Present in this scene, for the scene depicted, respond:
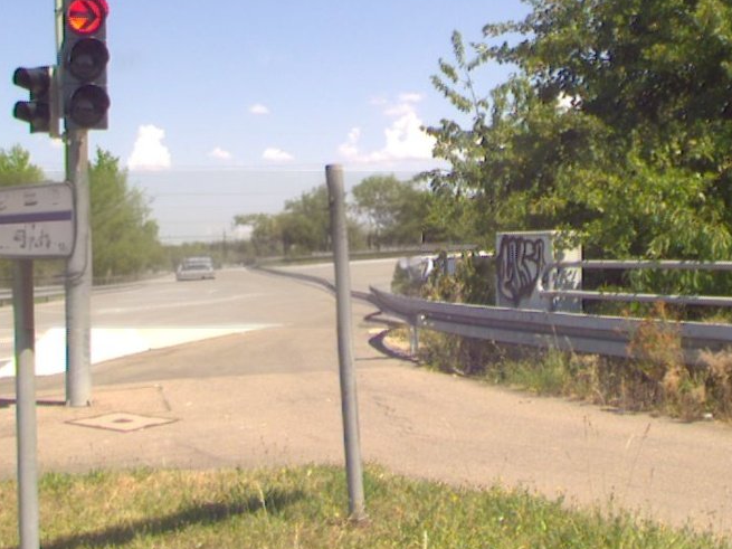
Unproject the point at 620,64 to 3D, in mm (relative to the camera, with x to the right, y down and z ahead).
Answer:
(2767, -2192, 11787)

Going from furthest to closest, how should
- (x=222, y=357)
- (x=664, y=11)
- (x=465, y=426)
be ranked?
(x=222, y=357), (x=664, y=11), (x=465, y=426)

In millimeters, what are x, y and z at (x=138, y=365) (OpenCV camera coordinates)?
(-2701, 1032, 13131)

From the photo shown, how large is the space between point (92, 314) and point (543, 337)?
19.5 feet

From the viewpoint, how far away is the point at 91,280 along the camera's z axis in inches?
173

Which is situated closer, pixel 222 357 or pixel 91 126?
pixel 91 126

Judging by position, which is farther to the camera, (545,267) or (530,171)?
(530,171)

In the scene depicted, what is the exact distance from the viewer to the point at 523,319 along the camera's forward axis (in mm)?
9953

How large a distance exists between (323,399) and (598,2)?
5.26 metres

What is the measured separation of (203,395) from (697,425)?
4.43 meters

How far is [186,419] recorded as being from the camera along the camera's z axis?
888 centimetres

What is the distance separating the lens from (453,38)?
18.8 meters

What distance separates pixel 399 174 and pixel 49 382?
906cm

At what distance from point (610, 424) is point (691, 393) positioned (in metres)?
0.60

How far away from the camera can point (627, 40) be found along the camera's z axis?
1146 cm

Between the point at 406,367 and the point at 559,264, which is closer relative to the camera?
the point at 559,264

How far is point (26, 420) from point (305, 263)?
5070mm

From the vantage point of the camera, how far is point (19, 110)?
947 centimetres

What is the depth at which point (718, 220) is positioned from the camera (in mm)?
9881

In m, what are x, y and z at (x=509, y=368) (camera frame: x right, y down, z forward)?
(1.30, 0.81, 9.93)

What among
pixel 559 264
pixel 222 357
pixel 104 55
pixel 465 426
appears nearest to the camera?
pixel 465 426

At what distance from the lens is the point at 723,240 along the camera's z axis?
8.15m

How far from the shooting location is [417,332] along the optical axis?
529 inches
